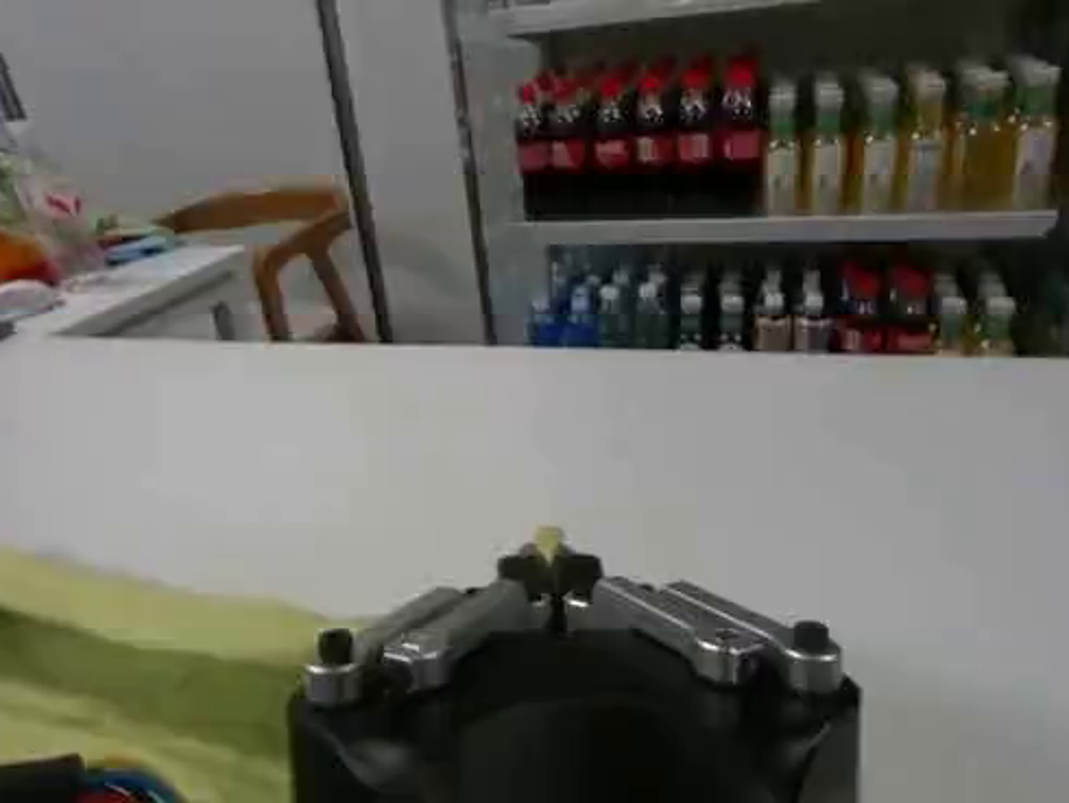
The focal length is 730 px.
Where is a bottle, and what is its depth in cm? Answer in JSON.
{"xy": [782, 147], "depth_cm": 118.2}
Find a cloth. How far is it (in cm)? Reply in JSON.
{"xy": [11, 655], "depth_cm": 36.4}
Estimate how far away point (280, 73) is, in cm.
199.9
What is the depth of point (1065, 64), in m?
1.07
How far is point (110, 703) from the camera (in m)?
0.33
